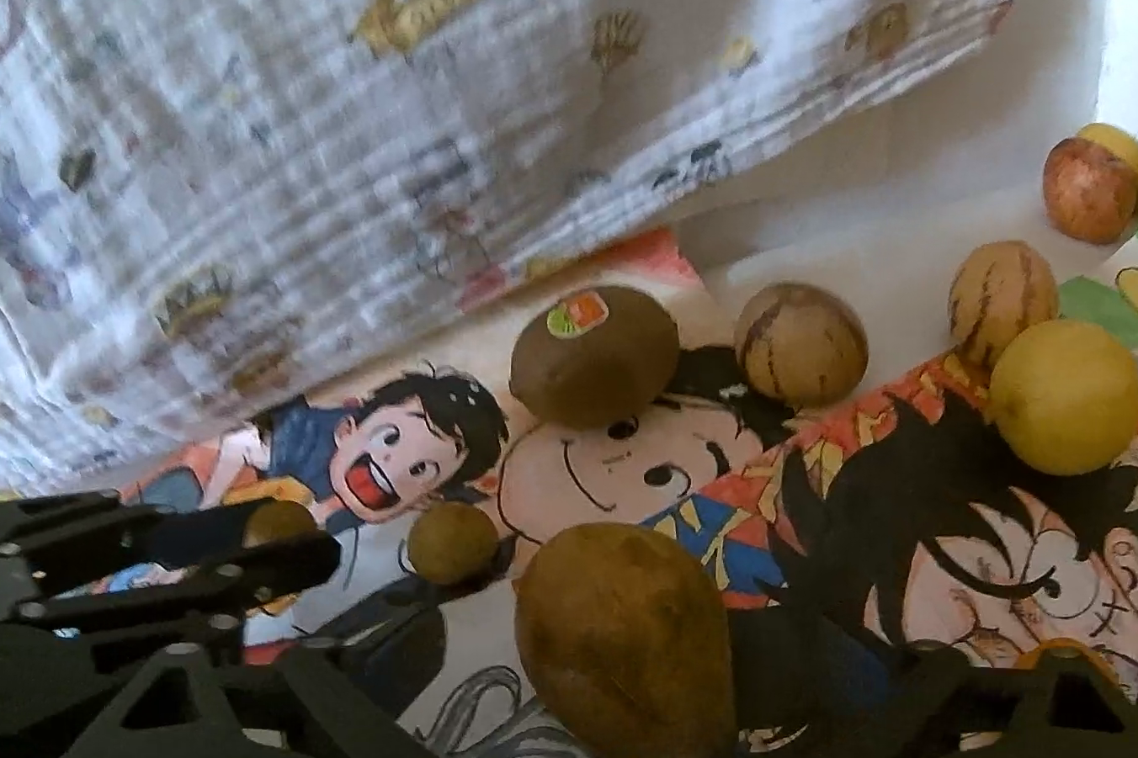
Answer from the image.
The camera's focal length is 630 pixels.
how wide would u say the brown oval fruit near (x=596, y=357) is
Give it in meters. 0.062 meters
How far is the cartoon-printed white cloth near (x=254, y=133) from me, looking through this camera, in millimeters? 164 millimeters
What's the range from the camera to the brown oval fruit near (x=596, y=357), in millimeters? 213 millimeters
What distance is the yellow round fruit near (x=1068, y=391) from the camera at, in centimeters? 16.9 centimeters
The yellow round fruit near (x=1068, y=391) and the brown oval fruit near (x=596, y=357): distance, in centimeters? 16.2 centimeters
